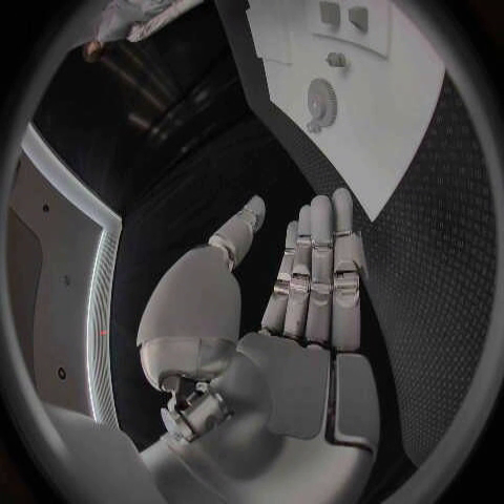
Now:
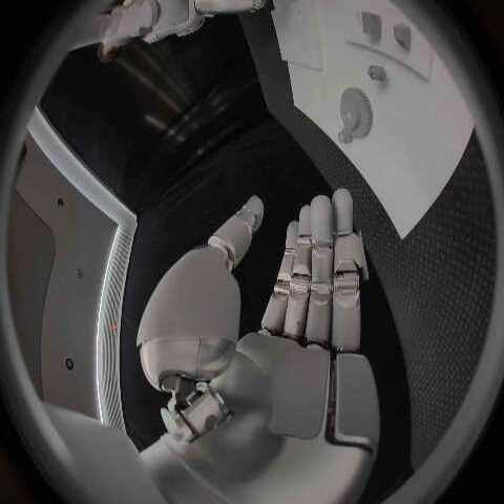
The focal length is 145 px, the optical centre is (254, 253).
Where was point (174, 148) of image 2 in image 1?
[158, 147]
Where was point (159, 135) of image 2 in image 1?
[142, 134]
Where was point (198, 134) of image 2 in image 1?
[182, 133]
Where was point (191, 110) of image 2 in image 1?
[174, 108]
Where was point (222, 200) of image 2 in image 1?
[205, 197]
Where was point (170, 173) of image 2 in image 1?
[154, 173]
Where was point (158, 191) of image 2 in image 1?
[142, 191]
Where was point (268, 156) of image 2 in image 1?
[251, 153]
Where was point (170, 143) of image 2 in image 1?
[154, 141]
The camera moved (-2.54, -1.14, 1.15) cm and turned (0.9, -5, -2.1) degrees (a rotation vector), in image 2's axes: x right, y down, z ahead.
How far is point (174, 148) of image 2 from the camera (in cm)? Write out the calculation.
Same point in image 1: (158, 147)
Lens distortion: too large to triangulate
Estimated depth ~ 138.6 cm
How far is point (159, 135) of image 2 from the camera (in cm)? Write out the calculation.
Same point in image 1: (142, 134)
Lens distortion: too large to triangulate
Estimated depth ~ 119.1 cm
